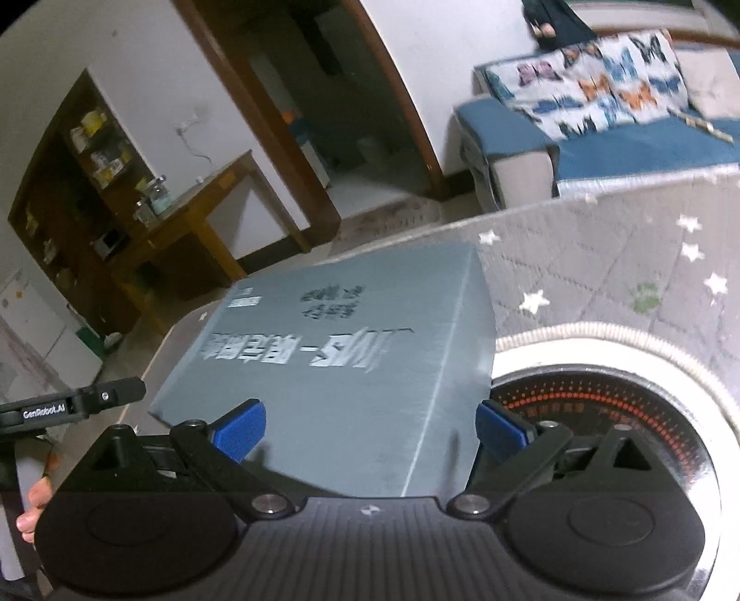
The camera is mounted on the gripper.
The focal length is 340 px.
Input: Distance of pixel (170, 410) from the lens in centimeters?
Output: About 25.0 cm.
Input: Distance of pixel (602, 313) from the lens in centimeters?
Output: About 21.6 cm.
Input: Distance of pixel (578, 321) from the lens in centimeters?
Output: About 22.4 cm.
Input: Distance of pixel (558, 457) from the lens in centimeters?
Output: About 7.2 cm.
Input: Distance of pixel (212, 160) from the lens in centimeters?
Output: About 178.2 cm.
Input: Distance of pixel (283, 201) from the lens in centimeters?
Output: About 200.3 cm.
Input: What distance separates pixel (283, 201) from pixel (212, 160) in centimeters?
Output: About 53.9 cm.
